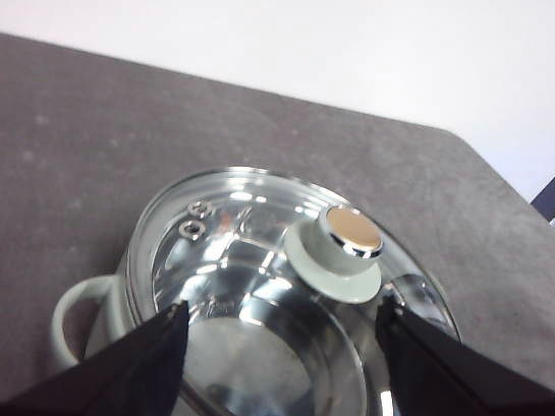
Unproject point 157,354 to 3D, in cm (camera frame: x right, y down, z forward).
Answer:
(-2.3, 2.9, 9.0)

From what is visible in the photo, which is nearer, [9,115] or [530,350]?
[9,115]

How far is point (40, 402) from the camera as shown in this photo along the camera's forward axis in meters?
0.07

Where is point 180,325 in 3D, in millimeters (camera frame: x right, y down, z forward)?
(-22, 27, 104)

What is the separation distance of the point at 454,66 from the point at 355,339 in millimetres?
834

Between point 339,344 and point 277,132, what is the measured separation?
1.505ft

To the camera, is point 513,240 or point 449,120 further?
point 449,120

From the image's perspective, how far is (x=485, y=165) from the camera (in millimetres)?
1120

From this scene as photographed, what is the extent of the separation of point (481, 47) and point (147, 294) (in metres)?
1.00

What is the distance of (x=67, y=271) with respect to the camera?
408 millimetres

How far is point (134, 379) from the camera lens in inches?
3.20

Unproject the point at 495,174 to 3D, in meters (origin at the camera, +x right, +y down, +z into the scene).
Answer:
(0.517, -0.080, 1.096)

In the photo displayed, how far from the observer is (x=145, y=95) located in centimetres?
68.7

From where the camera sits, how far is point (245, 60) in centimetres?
82.6

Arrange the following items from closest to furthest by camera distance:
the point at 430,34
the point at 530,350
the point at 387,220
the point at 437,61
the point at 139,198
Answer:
the point at 139,198 → the point at 530,350 → the point at 387,220 → the point at 430,34 → the point at 437,61

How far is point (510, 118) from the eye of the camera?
4.069ft

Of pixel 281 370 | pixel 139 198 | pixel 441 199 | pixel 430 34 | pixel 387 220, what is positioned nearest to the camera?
pixel 281 370

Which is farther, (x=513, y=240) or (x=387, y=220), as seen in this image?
(x=513, y=240)

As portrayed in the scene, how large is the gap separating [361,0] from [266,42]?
183 mm

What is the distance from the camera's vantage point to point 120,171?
1.763ft

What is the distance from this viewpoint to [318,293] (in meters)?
0.28

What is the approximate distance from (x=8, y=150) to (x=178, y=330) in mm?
474

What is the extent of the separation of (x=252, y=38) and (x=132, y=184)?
0.40 m
